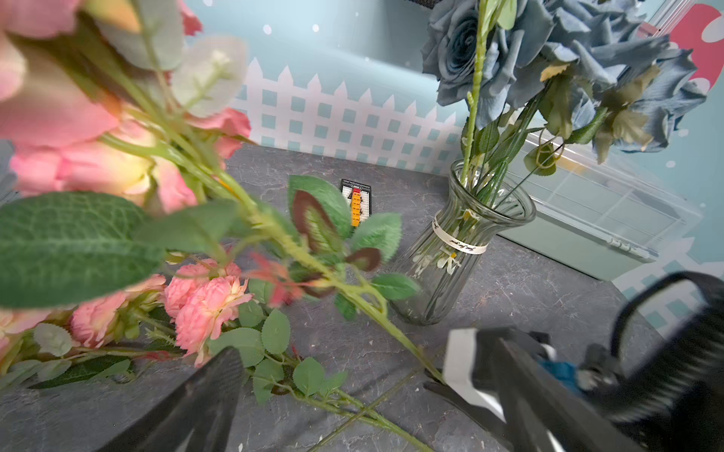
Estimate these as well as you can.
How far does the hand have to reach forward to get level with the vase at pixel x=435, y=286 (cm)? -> 18.8 centimeters.
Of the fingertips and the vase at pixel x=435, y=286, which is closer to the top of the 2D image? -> The vase at pixel x=435, y=286.
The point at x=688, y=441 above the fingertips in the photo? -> No.
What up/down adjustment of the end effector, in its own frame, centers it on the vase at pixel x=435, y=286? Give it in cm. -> Down 12.7 centimeters.
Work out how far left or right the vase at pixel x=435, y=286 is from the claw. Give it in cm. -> Right 8.9 centimeters.
